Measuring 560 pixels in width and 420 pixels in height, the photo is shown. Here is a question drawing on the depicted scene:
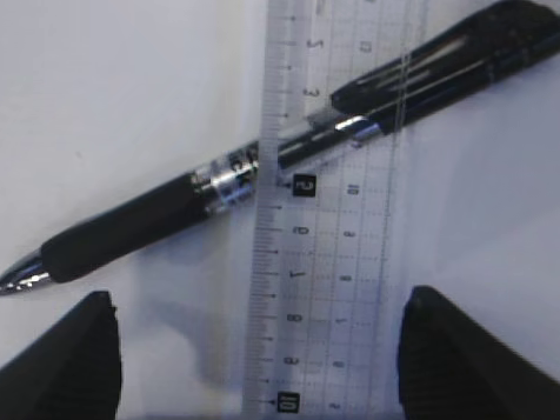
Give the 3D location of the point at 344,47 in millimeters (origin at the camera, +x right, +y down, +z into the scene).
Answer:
(15, -37, 131)

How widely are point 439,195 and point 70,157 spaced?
0.088 metres

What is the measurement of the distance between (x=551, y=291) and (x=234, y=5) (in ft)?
0.332

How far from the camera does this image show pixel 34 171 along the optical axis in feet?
0.446

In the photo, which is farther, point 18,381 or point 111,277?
point 111,277

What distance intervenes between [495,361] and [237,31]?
0.087 metres

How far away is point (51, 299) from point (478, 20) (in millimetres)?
118

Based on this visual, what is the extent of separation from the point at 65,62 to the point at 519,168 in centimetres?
10.9

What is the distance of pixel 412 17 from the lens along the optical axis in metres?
0.131

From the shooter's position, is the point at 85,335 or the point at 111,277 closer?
the point at 85,335

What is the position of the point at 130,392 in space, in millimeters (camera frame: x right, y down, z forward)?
(-38, 46, 146)

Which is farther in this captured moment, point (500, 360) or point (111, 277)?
point (111, 277)

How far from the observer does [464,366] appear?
3.56 inches

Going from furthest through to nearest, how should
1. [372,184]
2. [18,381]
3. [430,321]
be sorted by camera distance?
1. [372,184]
2. [430,321]
3. [18,381]

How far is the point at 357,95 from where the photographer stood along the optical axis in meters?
0.128

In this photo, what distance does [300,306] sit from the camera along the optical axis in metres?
0.132

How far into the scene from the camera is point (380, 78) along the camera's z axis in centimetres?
12.7

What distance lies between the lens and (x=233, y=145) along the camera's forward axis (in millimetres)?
136

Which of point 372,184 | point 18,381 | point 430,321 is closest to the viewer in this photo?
point 18,381

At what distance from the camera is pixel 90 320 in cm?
10.1

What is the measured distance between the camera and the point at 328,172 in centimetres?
12.9

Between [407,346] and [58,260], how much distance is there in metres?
0.078

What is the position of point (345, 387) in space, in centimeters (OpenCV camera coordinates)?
(1.5, 4.1, 13.5)
